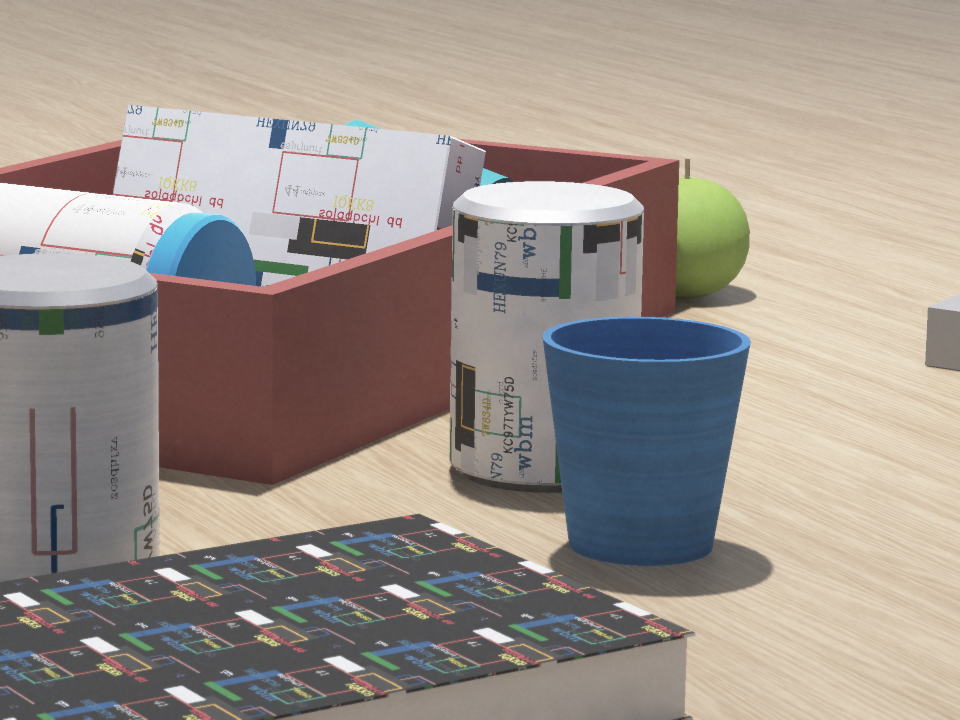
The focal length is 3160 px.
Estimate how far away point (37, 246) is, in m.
1.347
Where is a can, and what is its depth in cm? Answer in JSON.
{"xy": [519, 295], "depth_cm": 119.4}
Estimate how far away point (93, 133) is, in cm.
206.9
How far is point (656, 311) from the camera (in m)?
1.528
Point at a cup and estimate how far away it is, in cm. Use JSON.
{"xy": [643, 433], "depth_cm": 110.1}
